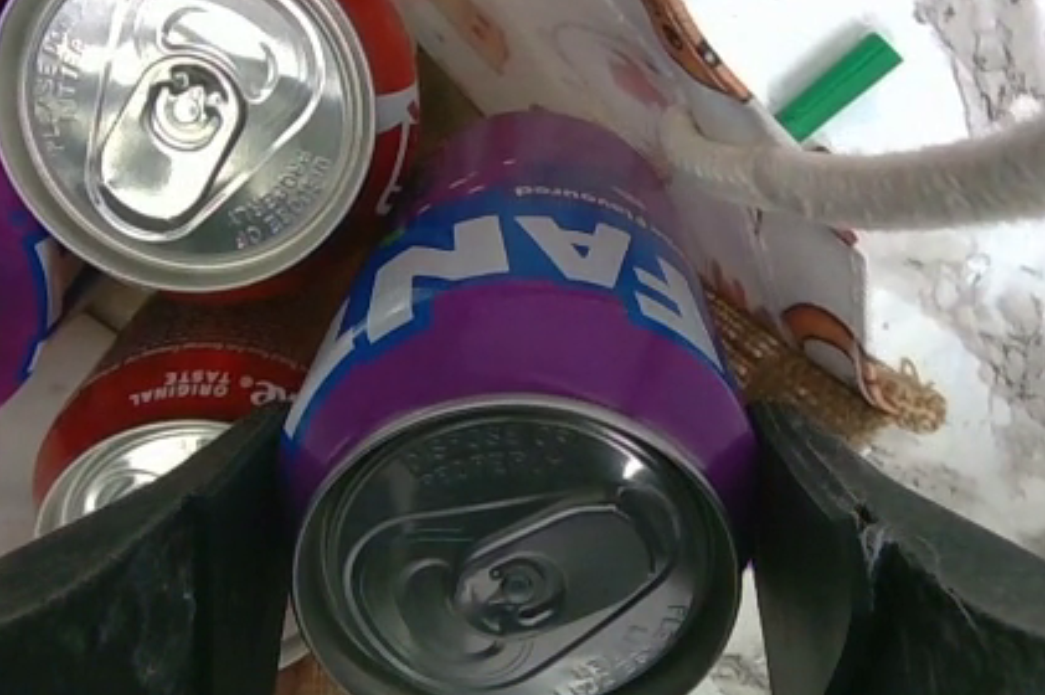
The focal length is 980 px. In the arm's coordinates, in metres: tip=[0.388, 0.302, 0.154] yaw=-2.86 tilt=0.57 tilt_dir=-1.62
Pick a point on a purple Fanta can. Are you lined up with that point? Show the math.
Purple Fanta can: pixel (522, 450)
Spot straight below the gripper: (528, 414)
Gap right in the picture ≈ -0.007 m
Gap up in the picture ≈ 0.013 m (measured in the arm's xy plane; from this camera angle, the point appears below the landing spot)
Picture right, in the arm's axes = (cos(yaw), sin(yaw)) = (cos(-2.86), sin(-2.86)) = (-0.961, -0.278)
Picture up, in the arm's axes = (-sin(yaw), cos(yaw)) = (0.278, -0.961)
Move = gap right · picture right + gap up · picture up = -0.007 · (-0.961, -0.278) + 0.013 · (0.278, -0.961) = (0.010, -0.011) m
Goal = tip + move = (0.388, 0.302) + (0.010, -0.011) = (0.398, 0.291) m
Distance to move = √(0.010² + (-0.011)²) = 0.015 m
Lined up (within 0.02 m)? 0.015 < 0.02, so yes
